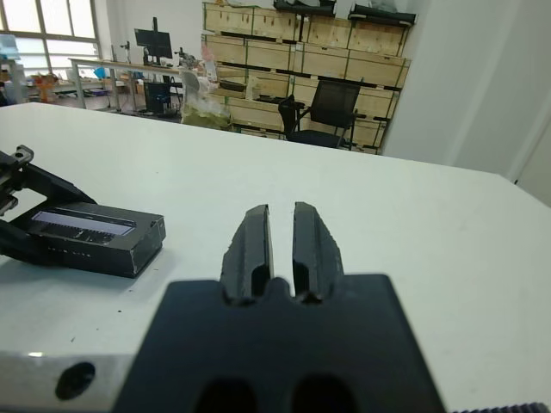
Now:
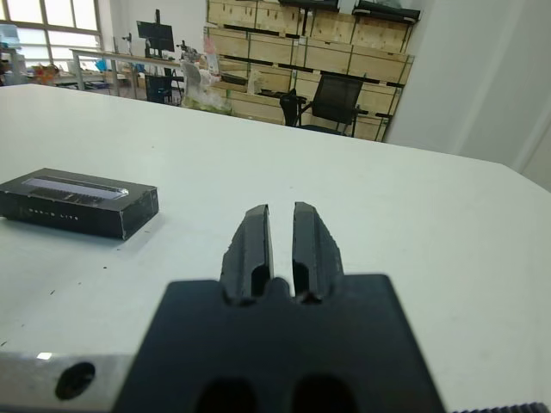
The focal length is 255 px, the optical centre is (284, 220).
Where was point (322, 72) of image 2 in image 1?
[319, 77]
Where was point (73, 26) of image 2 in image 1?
[71, 34]
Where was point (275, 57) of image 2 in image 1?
[272, 63]
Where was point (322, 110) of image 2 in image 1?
[320, 115]
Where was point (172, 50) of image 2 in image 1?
[170, 57]
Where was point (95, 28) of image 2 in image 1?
[92, 36]
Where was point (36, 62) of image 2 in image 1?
[35, 71]
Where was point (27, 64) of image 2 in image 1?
[27, 74]
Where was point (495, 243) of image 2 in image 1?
[491, 265]
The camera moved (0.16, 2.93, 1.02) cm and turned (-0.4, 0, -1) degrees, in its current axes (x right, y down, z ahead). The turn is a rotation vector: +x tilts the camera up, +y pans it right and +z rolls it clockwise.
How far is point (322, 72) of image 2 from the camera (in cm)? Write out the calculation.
Match in image 1: (319, 77)
Lens distortion: small
With the camera's turn undone = (319, 77) rotated by (0.4, 0, 1) degrees = (322, 75)
Disparity in y = 75 - 72 = 3 px, too small to triangulate
Estimated depth: about 257.7 cm
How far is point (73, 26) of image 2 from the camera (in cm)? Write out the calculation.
Match in image 1: (71, 34)
Lens distortion: too large to triangulate
Estimated depth: about 359.8 cm
